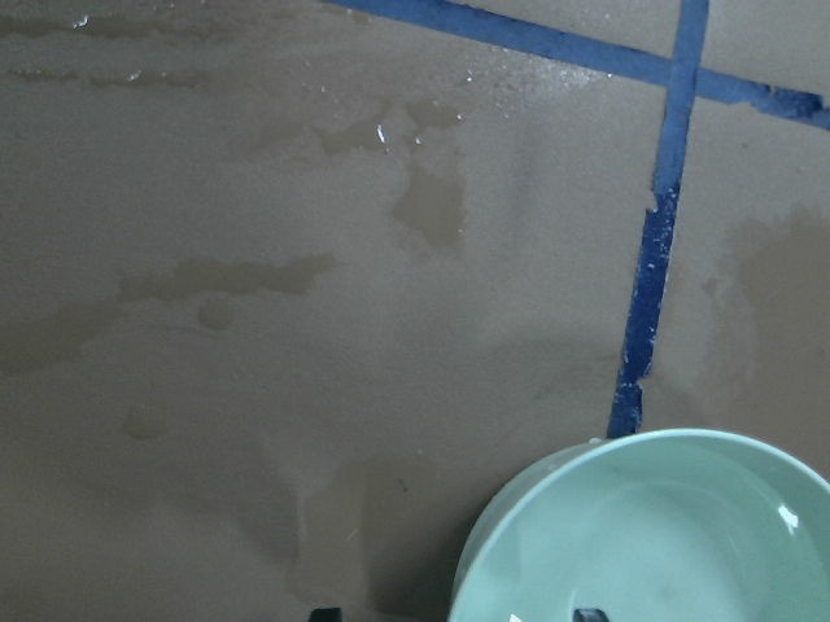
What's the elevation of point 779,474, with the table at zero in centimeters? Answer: about 4 centimetres
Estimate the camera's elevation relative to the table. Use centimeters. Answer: about 18 centimetres
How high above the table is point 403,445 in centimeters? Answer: about 0 centimetres
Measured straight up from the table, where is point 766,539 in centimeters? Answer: about 2 centimetres
